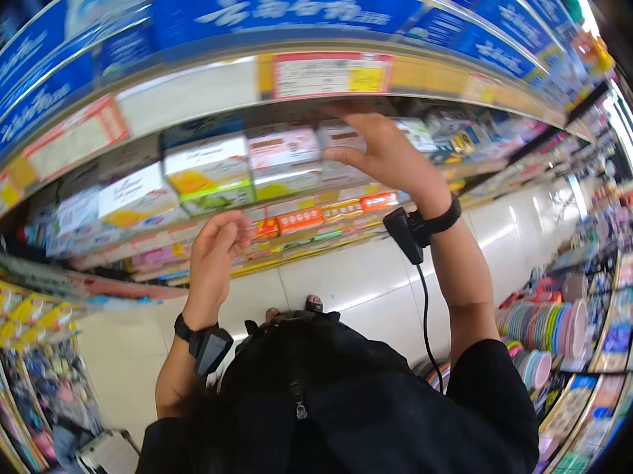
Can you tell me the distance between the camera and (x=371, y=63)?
0.482ft

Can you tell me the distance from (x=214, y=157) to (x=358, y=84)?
17.1 cm

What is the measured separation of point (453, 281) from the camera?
0.964 ft

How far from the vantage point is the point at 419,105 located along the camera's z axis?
0.345 meters

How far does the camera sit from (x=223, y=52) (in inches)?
4.29

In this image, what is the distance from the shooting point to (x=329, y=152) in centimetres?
27.0

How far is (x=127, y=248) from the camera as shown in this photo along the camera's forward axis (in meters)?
0.330

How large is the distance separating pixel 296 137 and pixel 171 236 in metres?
0.259

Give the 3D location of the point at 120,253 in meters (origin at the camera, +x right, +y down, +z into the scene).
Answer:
(-0.351, 0.033, 0.331)

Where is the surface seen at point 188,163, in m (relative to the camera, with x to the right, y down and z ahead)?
(-0.141, -0.082, 0.235)

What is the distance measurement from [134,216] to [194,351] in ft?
0.645

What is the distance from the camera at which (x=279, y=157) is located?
0.291 metres

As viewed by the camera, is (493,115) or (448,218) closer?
(448,218)

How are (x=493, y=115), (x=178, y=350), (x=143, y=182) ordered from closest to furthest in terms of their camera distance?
(x=143, y=182) < (x=178, y=350) < (x=493, y=115)

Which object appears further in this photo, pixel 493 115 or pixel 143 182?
pixel 493 115

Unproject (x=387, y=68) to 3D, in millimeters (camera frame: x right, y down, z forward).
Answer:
(59, -133, 154)

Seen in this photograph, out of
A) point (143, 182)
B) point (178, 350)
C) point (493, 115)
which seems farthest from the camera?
point (493, 115)

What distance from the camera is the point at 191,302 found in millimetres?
269

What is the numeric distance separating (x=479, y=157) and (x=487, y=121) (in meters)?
0.111

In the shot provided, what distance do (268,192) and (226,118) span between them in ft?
0.429

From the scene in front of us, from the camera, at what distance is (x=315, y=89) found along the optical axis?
0.156 metres

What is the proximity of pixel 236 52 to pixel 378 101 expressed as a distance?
354 mm

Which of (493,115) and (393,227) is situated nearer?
(393,227)
